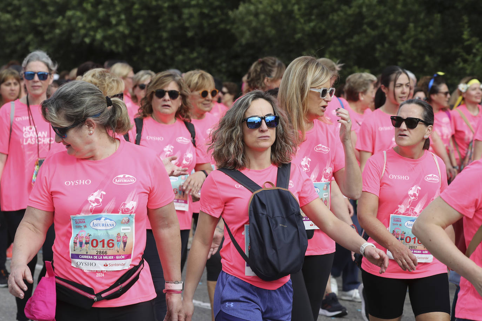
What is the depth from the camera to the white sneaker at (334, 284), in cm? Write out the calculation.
Opposite edges: (334, 277), (336, 295)
Actual size across the view ≈ 19.5 cm
Size in the image = sqrt((336 - 334)^2 + (295 - 277)^2) = 18 px
Focal length ≈ 1180 px
Distance = focal length * actual size / size in the image = 1180 * 19.5 / 18 = 1278.3 cm
